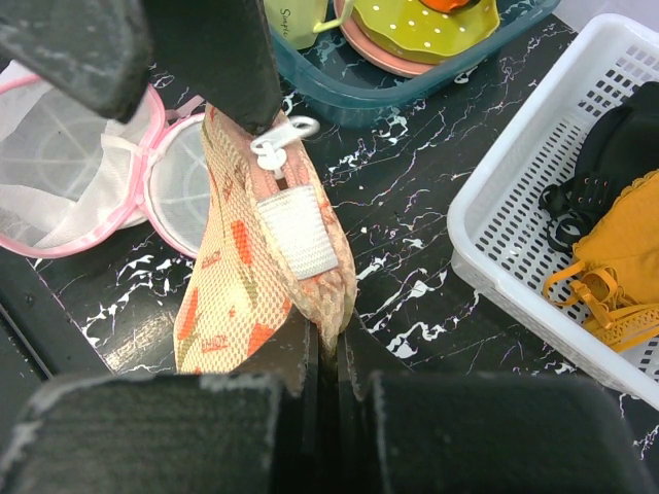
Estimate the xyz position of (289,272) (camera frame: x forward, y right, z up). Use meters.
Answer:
(0.103, -0.011, -0.005)

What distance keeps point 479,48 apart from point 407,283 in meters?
0.246

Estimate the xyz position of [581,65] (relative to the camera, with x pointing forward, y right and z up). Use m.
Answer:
(0.414, 0.257, 0.193)

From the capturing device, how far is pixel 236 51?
110mm

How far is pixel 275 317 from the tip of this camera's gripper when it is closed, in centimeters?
2.6

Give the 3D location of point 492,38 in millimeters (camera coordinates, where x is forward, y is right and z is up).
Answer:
(408, 163, 218)

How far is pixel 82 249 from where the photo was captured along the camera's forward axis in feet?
1.104

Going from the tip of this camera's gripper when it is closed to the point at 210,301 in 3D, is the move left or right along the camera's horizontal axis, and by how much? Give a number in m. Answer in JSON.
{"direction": "left", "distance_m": 0.060}

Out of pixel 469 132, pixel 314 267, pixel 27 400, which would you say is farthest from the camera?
pixel 469 132

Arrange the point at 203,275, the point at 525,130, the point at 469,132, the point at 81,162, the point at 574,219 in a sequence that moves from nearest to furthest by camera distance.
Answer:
the point at 203,275 < the point at 525,130 < the point at 81,162 < the point at 574,219 < the point at 469,132

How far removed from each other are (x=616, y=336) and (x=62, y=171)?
53.6 centimetres

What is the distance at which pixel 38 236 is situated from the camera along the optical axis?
0.328 metres

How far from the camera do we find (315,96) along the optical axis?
373 millimetres

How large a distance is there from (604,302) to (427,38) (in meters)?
0.353

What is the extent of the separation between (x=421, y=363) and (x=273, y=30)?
34.2 cm

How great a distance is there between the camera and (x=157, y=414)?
32 mm

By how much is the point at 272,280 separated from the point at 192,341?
72mm

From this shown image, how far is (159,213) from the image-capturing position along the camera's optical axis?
0.367m

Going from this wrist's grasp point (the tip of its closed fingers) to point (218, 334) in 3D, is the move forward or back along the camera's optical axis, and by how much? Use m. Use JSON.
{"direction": "forward", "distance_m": 0.040}

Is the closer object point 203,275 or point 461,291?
point 203,275

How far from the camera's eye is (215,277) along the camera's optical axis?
205 mm

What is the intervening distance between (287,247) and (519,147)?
1.154 feet

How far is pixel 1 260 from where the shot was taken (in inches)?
14.31

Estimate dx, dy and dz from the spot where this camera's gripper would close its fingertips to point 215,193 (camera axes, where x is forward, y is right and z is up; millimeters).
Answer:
(46, -55, 47)

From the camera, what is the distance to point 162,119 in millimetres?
388

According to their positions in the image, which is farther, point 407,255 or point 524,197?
point 524,197

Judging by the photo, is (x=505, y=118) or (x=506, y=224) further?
(x=505, y=118)
